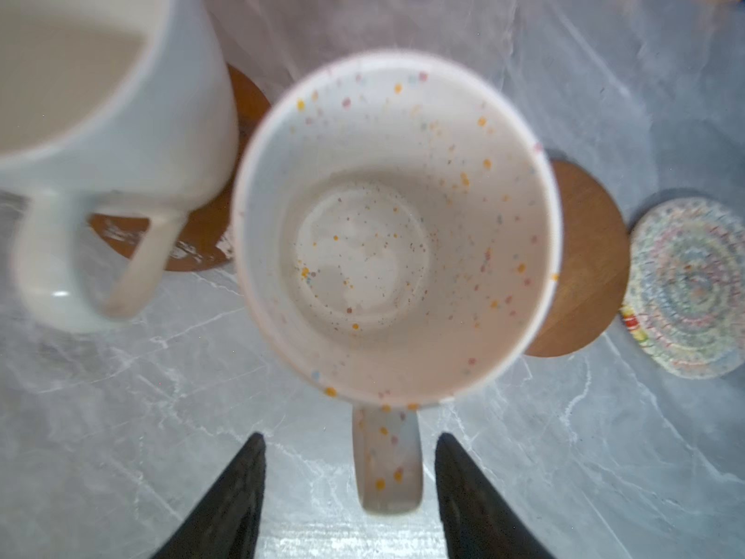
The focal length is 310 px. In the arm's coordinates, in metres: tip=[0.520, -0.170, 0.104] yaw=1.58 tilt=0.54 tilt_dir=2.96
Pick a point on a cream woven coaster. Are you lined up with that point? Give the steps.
Cream woven coaster: at (695, 290)
Going straight down, the gripper lands at: (349, 455)
Gap right in the picture ≈ 0.229 m
Gap up in the picture ≈ 0.047 m
Picture right, in the arm's axes = (cos(yaw), sin(yaw)) = (cos(1.58), sin(1.58)) = (-0.009, 1.000)
Picture up, in the arm's axes = (-sin(yaw), cos(yaw)) = (-1.000, -0.009)
Move = gap right · picture right + gap up · picture up = 0.229 · (-0.009, 1.000) + 0.047 · (-1.000, -0.009) = (-0.049, 0.229) m
Target = tip + move = (0.520, -0.170) + (-0.049, 0.229) = (0.471, 0.059) m
Length of the move = √((-0.049)² + 0.229²) = 0.234 m
Lined up (within 0.02 m)? 0.234 ≥ 0.02, so no
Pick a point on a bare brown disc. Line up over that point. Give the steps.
Bare brown disc: at (589, 261)
Going straight down, the gripper lands at: (349, 455)
Gap right in the picture ≈ 0.152 m
Gap up in the picture ≈ 0.063 m
Picture right, in the arm's axes = (cos(yaw), sin(yaw)) = (cos(1.58), sin(1.58)) = (-0.009, 1.000)
Picture up, in the arm's axes = (-sin(yaw), cos(yaw)) = (-1.000, -0.009)
Move = gap right · picture right + gap up · picture up = 0.152 · (-0.009, 1.000) + 0.063 · (-1.000, -0.009) = (-0.064, 0.151) m
Target = tip + move = (0.520, -0.170) + (-0.064, 0.151) = (0.456, -0.019) m
Length of the move = √((-0.064)² + 0.151²) = 0.164 m
Lined up to begin with (within 0.02 m)? 0.164 ≥ 0.02, so no
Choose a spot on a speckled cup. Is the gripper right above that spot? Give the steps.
Speckled cup: at (395, 233)
Going straight down, the gripper lands at: (349, 455)
Gap right in the picture ≈ 0.035 m
Gap up in the picture ≈ 0.078 m
Picture right, in the arm's axes = (cos(yaw), sin(yaw)) = (cos(1.58), sin(1.58)) = (-0.009, 1.000)
Picture up, in the arm's axes = (-sin(yaw), cos(yaw)) = (-1.000, -0.009)
Move = gap right · picture right + gap up · picture up = 0.035 · (-0.009, 1.000) + 0.078 · (-1.000, -0.009) = (-0.078, 0.034) m
Target = tip + move = (0.520, -0.170) + (-0.078, 0.034) = (0.442, -0.136) m
Length of the move = √((-0.078)² + 0.034²) = 0.085 m
Lined up (within 0.02 m)? 0.085 ≥ 0.02, so no
